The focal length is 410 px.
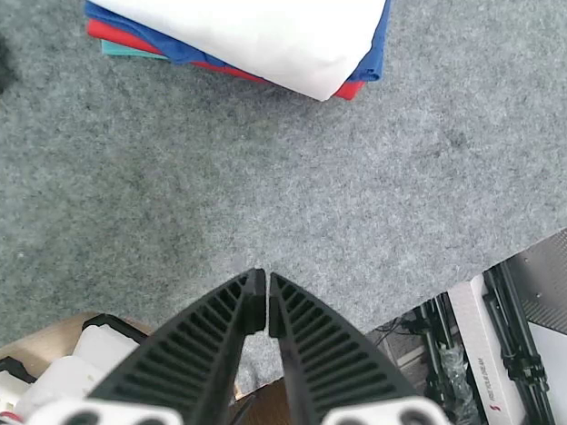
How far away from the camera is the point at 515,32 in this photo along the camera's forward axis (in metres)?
0.29

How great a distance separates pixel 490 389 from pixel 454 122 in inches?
42.63

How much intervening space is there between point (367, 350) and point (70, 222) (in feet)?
0.63

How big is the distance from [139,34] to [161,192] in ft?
0.28

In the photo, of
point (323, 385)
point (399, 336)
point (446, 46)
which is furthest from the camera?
point (399, 336)

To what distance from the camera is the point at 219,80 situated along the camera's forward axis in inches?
9.57

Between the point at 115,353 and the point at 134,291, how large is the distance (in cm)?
3.6

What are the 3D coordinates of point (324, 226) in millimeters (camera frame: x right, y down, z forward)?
(27, 9, 271)

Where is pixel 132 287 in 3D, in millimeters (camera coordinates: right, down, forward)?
(-87, 43, 240)

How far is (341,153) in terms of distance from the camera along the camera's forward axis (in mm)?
269

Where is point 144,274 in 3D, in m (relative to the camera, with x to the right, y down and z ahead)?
(-0.081, 0.036, 0.242)

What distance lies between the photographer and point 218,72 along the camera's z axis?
242 millimetres

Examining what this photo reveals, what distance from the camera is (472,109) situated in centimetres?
29.3

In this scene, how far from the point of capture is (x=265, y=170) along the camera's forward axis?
0.840ft

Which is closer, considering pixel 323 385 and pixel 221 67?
pixel 323 385

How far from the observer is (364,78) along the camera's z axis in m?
0.22

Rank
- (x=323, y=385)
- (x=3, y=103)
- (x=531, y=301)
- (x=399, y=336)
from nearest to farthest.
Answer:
(x=323, y=385), (x=3, y=103), (x=531, y=301), (x=399, y=336)

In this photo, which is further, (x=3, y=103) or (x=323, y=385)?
(x=3, y=103)

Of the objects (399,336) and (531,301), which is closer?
(531,301)

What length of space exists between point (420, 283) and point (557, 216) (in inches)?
5.22

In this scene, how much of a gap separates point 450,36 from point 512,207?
0.445ft

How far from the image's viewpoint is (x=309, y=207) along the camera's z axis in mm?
266

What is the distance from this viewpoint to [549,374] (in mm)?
1071
